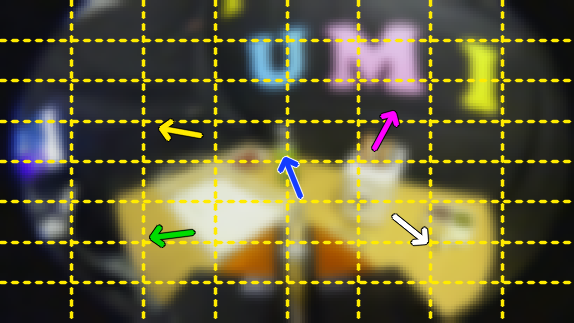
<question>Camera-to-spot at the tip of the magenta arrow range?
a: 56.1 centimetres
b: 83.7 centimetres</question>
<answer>a</answer>
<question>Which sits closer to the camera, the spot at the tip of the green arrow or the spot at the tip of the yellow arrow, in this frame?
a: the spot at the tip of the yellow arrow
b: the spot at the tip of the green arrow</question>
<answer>b</answer>
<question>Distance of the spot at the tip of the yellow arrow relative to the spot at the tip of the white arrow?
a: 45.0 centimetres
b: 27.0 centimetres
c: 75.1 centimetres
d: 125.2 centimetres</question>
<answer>d</answer>
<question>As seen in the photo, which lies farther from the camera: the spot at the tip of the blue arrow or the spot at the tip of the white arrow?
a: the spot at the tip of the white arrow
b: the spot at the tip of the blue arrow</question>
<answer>b</answer>
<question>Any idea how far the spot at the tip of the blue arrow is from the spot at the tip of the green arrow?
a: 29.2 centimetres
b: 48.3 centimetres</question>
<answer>b</answer>
